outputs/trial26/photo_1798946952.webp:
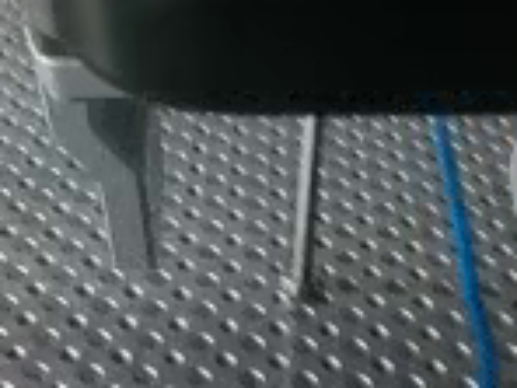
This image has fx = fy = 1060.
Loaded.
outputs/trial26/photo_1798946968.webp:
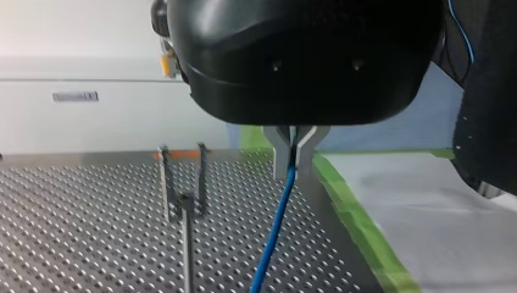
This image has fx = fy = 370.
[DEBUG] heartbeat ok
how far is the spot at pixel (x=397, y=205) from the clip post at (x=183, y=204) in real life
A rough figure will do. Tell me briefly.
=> Roughly 38cm.
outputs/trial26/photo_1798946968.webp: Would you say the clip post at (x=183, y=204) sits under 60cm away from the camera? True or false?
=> True.
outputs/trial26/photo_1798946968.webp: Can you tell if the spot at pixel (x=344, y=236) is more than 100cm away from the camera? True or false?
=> False.
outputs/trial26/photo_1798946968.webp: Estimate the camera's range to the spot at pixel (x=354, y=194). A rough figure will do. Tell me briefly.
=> Close to 58cm.
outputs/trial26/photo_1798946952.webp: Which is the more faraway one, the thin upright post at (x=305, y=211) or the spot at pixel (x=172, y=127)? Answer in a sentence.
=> It's the spot at pixel (x=172, y=127).
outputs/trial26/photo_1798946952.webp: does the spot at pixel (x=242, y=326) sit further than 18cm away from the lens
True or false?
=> True.
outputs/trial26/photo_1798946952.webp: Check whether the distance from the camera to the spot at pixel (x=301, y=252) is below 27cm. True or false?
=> False.
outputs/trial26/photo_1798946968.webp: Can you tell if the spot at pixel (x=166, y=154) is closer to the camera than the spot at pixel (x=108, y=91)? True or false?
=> True.
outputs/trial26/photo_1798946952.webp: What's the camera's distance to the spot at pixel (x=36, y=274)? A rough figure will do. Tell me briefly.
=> Approximately 44cm.
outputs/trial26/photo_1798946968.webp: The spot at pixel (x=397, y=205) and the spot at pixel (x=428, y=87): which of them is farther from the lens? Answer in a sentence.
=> The spot at pixel (x=428, y=87) is the farther one.
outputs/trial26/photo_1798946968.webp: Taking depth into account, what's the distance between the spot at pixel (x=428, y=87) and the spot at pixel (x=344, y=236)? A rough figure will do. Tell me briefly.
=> Best guess: 71cm.
